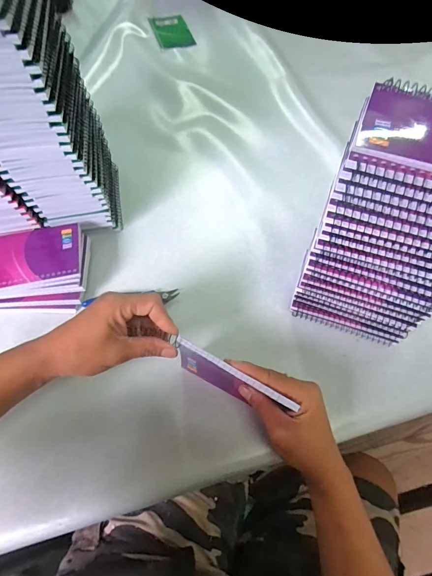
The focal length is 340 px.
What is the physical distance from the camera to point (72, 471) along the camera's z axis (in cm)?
34.8

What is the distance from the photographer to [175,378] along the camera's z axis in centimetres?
38.9

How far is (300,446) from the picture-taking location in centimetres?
30.1

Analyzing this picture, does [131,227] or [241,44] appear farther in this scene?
[241,44]

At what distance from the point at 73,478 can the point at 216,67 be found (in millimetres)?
738

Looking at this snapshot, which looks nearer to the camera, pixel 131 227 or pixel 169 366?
pixel 169 366

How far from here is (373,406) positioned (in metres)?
0.37

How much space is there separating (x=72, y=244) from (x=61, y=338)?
16.9cm

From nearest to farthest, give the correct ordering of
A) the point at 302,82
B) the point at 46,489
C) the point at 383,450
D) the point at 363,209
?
the point at 363,209, the point at 46,489, the point at 302,82, the point at 383,450

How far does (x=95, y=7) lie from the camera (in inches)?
31.03

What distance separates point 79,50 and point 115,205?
41.0 centimetres

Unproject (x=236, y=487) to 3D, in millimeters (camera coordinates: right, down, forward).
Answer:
(30, 288, 490)

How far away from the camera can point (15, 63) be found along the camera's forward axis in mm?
279

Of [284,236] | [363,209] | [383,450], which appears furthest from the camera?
[383,450]

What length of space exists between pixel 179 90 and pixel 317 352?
54.7 centimetres

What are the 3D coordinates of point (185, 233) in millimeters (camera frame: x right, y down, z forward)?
(-44, -79, 494)

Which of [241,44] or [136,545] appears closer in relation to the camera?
[136,545]

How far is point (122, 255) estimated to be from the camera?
0.48m

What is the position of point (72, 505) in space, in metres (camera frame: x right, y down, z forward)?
(-0.142, 0.214, 0.334)

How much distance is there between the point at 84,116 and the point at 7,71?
0.13 m

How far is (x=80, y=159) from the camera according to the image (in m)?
0.37

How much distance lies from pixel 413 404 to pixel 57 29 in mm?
543

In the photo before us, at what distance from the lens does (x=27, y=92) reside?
30.1cm
